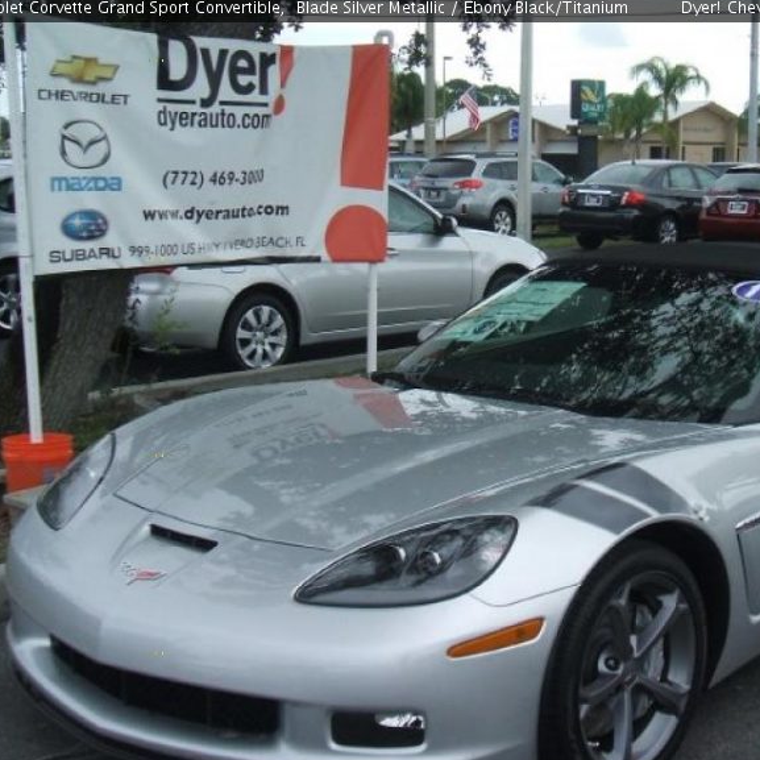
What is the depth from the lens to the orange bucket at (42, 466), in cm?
542.2
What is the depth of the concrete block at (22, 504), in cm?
527.0
